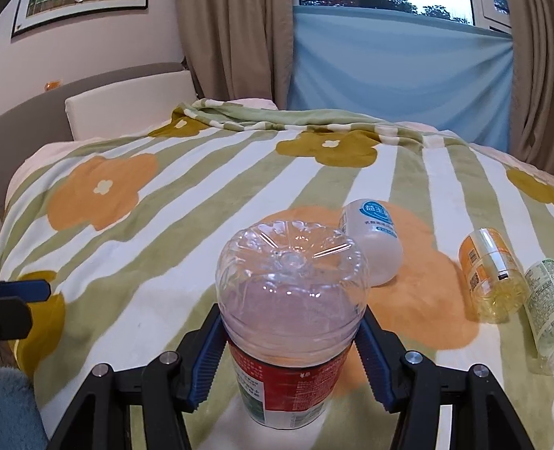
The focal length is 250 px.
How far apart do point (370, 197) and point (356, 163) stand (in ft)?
0.444

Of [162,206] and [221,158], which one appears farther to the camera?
[221,158]

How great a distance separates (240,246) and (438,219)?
0.308 m

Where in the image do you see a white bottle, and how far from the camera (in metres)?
(373, 245), 0.192 metres

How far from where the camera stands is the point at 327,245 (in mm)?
99

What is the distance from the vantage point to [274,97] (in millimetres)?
1046

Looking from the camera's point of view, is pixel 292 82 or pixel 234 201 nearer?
pixel 234 201

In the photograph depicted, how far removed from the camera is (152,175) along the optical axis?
0.502m

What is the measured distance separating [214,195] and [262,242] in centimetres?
31.0

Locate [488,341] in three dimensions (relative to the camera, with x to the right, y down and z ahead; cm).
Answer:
(18.0, 9.5, 13.3)

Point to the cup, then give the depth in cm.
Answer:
(288, 328), 7.5 cm

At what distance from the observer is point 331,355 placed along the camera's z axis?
0.080 meters

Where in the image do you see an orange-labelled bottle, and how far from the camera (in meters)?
(493, 276), 0.147 meters

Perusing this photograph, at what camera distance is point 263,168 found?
0.467 meters

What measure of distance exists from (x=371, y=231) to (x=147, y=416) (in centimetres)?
19.4

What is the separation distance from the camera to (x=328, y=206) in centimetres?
32.8

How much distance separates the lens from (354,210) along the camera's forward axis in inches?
8.92

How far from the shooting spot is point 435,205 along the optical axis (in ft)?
1.047

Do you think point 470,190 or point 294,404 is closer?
point 294,404

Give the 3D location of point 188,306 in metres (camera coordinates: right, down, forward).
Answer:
(-0.079, 0.071, 0.200)
